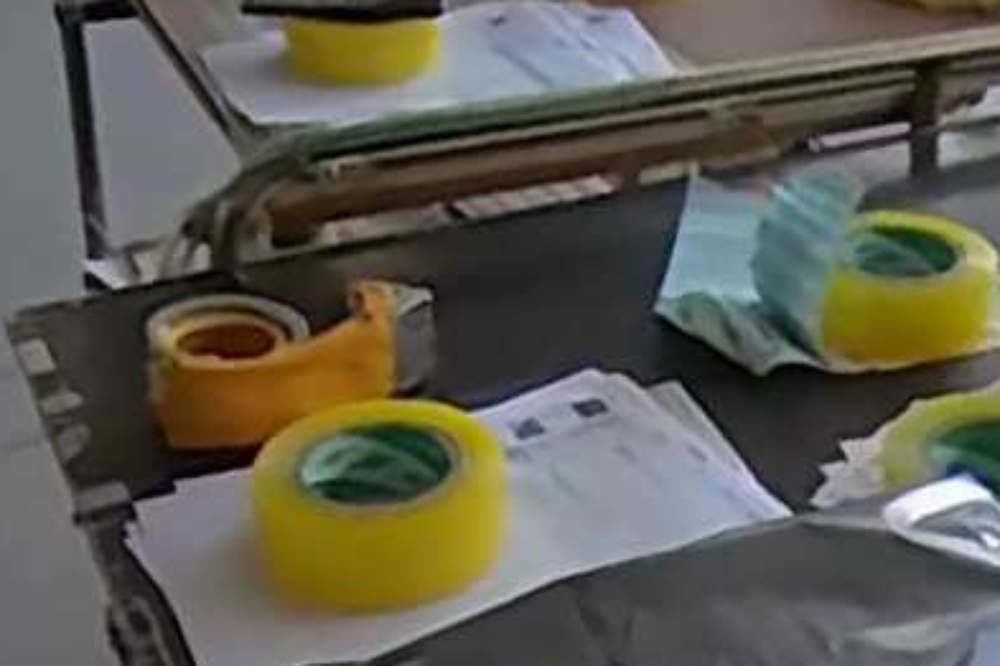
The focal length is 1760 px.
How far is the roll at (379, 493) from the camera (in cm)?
90.8
